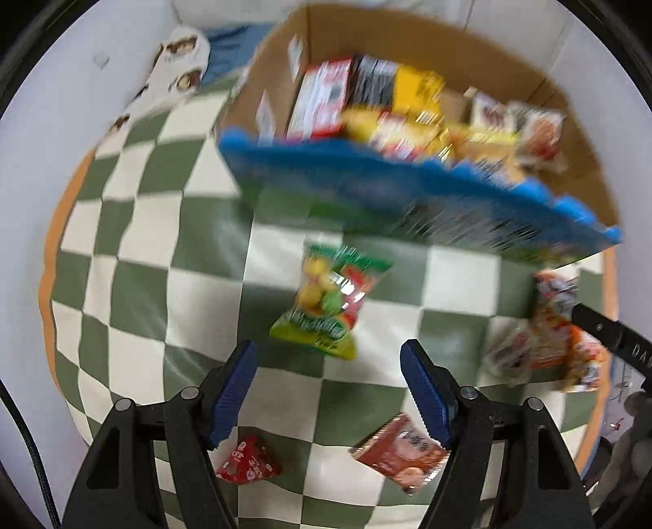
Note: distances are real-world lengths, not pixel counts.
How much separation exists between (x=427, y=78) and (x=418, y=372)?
1.023ft

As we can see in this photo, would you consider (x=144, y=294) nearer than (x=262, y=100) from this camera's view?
No

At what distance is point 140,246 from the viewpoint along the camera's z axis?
0.215m

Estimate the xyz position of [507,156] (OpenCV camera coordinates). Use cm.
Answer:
(18.0, -11.9, 18.3)

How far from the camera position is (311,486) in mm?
203

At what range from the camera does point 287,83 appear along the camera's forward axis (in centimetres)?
19.7

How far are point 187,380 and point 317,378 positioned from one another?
0.446 feet

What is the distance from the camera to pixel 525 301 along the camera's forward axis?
0.213 meters

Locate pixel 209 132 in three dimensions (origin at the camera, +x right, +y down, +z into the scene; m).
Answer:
(-0.139, -0.165, 0.231)

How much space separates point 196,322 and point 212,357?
0.121 ft

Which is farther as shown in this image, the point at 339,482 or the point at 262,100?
the point at 339,482

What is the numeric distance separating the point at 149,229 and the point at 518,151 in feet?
1.312

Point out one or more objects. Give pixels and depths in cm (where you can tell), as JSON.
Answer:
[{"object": "green fruit-candy bag", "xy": [330, 301], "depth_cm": 21.1}, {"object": "small red triangular packet", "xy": [247, 466], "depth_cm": 19.2}, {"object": "reddish-brown snack packet", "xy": [401, 450], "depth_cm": 20.0}, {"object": "cardboard box", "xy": [428, 208]}, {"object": "green-and-white checked cloth", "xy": [135, 261], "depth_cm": 21.4}]

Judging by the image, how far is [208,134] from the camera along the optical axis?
231 mm

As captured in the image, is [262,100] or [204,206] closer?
[262,100]

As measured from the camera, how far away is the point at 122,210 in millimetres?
223

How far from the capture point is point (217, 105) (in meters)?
0.242

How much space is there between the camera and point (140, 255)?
8.43 inches
